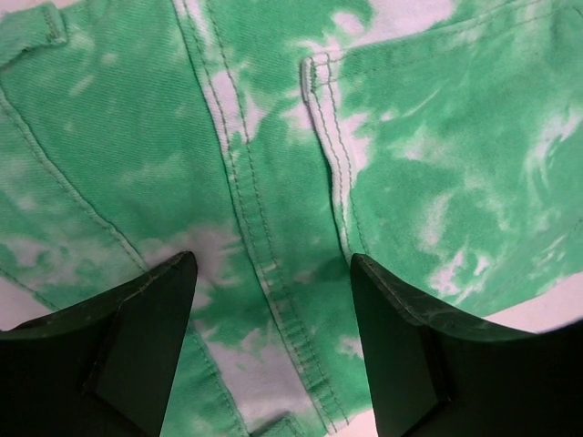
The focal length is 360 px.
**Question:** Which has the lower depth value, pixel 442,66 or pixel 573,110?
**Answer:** Pixel 442,66.

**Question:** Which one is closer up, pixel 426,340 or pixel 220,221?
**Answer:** Pixel 426,340.

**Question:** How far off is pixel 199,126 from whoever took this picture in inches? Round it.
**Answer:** About 5 inches.

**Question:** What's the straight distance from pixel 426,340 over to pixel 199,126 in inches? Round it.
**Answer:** About 4 inches.

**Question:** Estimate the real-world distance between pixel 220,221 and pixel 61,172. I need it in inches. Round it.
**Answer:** About 2 inches.

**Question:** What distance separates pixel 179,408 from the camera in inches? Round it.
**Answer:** About 6 inches.

